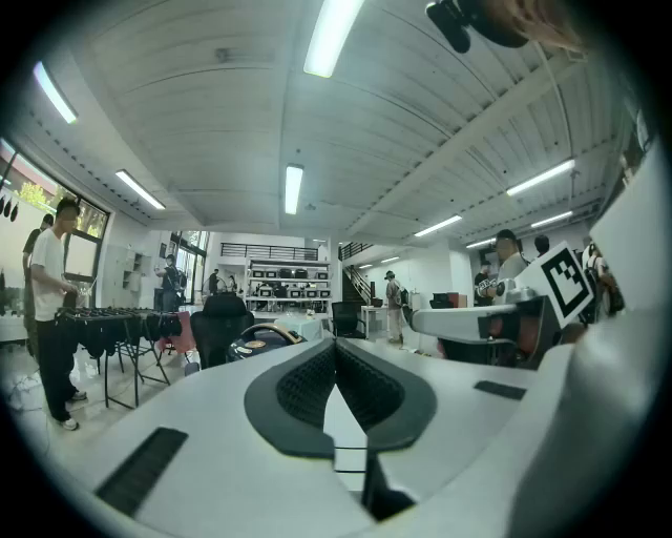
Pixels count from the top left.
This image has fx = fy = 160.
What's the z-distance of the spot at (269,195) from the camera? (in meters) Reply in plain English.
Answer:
Along the camera's viewing axis, the spot at (269,195) is 2.626 m out.
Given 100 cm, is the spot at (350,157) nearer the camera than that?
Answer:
no
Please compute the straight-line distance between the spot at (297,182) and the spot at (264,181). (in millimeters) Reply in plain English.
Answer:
A straight line from the spot at (297,182) to the spot at (264,181) would be 809 mm long.
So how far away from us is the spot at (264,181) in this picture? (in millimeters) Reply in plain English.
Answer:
From the viewpoint of this photo, the spot at (264,181) is 2218 mm away.
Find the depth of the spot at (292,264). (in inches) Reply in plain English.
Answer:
In camera coordinates, the spot at (292,264) has a depth of 145.8 in.
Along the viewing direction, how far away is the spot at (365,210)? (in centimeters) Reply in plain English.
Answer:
Measured from the camera, the spot at (365,210) is 326.3 cm away.
